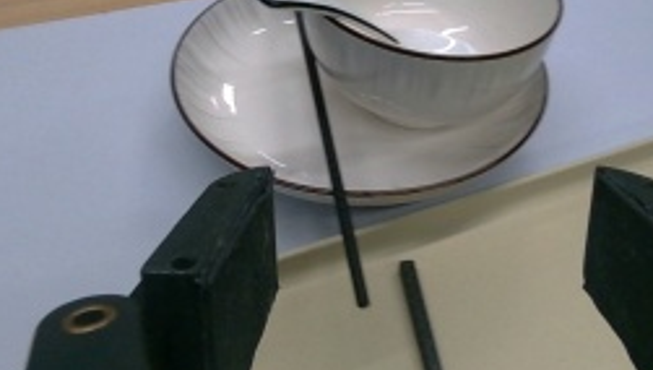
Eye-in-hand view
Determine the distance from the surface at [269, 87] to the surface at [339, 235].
0.106 m
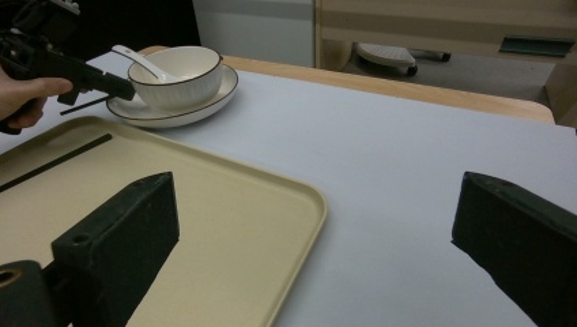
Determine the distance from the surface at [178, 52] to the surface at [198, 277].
0.316 m
